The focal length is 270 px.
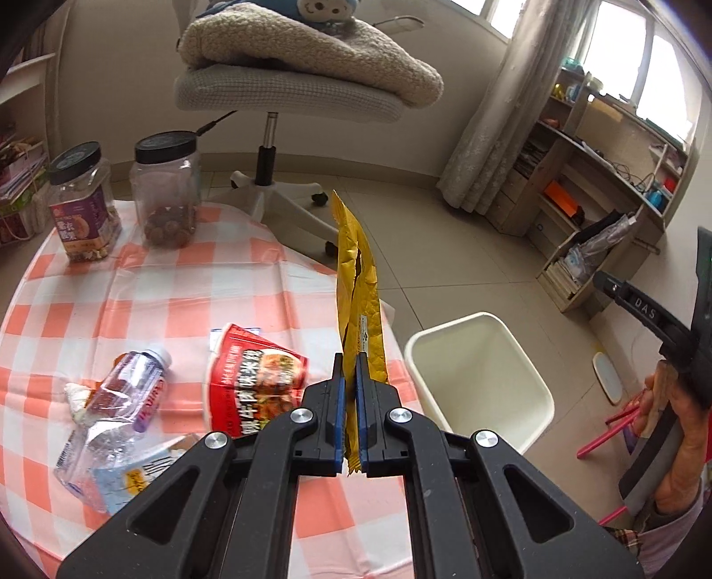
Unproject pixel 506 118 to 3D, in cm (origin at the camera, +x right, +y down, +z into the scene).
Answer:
(72.2, -81.8, 92.0)

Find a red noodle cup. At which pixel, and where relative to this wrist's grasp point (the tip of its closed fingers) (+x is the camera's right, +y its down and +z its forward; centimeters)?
(249, 378), offset (-8.0, 3.1, 7.2)

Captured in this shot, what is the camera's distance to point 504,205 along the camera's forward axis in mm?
1319

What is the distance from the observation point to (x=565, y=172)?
3.641ft

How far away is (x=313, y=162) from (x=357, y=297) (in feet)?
4.091

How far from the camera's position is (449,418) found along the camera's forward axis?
542 mm

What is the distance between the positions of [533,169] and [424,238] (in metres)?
0.798

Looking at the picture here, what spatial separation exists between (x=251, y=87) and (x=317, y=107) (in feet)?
0.412

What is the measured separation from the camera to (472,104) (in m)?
1.112

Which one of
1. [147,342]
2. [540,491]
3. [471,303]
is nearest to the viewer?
[540,491]

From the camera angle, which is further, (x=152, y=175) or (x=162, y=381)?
(x=152, y=175)

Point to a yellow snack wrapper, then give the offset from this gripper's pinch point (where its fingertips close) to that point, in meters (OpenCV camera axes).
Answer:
[358, 294], offset (0.004, -0.035, -0.011)

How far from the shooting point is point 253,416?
0.628ft

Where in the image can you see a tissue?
[75,396]

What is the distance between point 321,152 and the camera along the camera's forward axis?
1.169 metres

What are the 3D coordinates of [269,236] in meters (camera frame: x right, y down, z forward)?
(-0.132, -0.096, 0.425)

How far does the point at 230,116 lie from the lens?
0.900m

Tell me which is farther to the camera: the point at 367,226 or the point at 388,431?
the point at 367,226

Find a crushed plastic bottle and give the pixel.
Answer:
(120, 401)

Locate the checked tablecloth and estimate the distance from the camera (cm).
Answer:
(178, 285), 30.8 cm

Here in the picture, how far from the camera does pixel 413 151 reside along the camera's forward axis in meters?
1.281

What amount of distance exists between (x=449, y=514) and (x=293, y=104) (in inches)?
19.52
